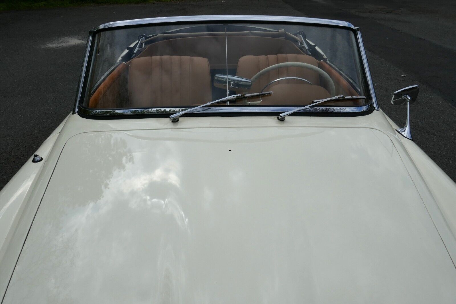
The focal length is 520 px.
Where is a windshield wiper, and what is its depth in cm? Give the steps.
Position in the image: (219, 101)
Edge pixels: (170, 116), (271, 91)
Size in pixels = √((271 - 170)² + (116 - 91)²) = 104 px
Physical size ≈ 42.6 cm
Depth = focal length · physical size / size in pixels = 520 · 42.6 / 104 = 213.0 cm
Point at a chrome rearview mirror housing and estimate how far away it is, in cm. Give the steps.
Position in the image: (409, 100)
Edge pixels: (405, 136), (406, 87)
Size in pixels = √((406 - 405)² + (136 - 87)²) = 49 px
Physical size ≈ 21.9 cm
Depth = focal length · physical size / size in pixels = 520 · 21.9 / 49 = 232.4 cm
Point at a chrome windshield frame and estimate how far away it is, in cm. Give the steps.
Position in the image: (221, 17)
Edge pixels: (82, 67), (367, 63)
Size in pixels = √((367 - 82)² + (67 - 63)²) = 285 px
Physical size ≈ 125.4 cm
Depth = focal length · physical size / size in pixels = 520 · 125.4 / 285 = 228.8 cm
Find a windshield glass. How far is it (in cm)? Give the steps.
Position in the image: (222, 66)
Edge pixels: (90, 68), (359, 64)
Size in pixels = √((359 - 90)² + (68 - 64)²) = 269 px
Physical size ≈ 121.0 cm
Depth = focal length · physical size / size in pixels = 520 · 121.0 / 269 = 233.9 cm
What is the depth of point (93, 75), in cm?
228.6
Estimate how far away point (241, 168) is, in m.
1.887
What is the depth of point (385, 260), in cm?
162.8
